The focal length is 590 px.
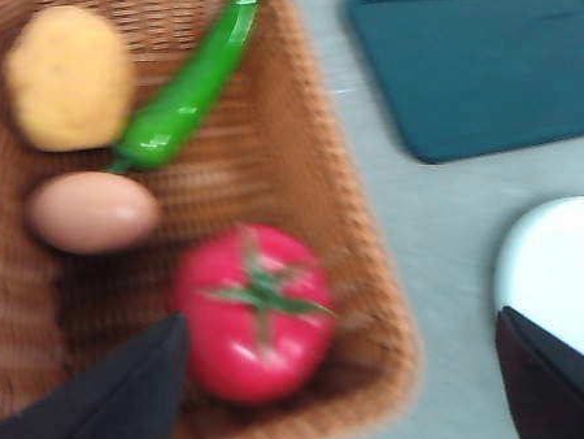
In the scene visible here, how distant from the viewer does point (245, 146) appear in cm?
38.4

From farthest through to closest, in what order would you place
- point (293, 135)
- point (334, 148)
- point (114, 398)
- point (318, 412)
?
point (293, 135) → point (334, 148) → point (318, 412) → point (114, 398)

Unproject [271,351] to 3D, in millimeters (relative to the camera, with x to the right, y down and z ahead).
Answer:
(-9, 59, 271)

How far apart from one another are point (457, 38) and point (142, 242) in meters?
0.305

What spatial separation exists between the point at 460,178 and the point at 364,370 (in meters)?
0.179

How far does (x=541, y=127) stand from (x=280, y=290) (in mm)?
282

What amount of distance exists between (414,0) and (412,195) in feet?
0.619

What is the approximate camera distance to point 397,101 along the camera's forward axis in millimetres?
430

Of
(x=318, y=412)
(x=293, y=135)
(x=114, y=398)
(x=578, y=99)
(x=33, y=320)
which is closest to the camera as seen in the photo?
(x=114, y=398)

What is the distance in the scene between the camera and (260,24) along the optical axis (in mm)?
385

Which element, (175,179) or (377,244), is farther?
(175,179)

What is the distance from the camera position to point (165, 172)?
1.196 feet

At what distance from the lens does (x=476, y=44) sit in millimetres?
475

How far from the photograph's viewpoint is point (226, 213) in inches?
14.26

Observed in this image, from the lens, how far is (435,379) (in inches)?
13.83

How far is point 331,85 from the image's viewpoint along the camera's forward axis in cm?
43.2

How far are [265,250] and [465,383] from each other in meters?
0.159

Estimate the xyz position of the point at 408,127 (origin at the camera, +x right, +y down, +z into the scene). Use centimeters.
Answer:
(8.4, -6.7, 42.0)

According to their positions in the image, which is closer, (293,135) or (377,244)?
(377,244)

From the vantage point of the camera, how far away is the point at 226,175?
0.373 metres

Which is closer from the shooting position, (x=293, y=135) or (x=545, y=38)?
(x=293, y=135)

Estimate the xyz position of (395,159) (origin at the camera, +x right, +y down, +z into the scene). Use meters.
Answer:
(0.074, -0.043, 0.414)

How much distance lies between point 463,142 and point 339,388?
0.719 feet
